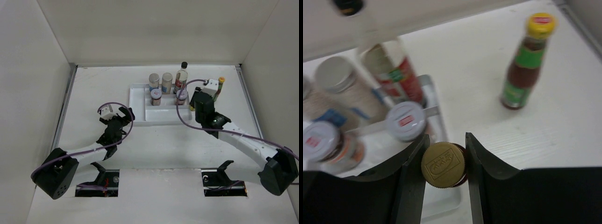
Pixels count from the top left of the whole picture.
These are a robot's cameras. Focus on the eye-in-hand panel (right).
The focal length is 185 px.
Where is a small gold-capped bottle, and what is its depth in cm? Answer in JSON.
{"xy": [443, 164], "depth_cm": 10.3}
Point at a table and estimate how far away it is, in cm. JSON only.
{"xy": [489, 116], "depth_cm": 37.2}
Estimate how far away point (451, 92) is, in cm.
40.5
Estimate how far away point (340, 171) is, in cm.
35.3
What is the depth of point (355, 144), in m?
0.336
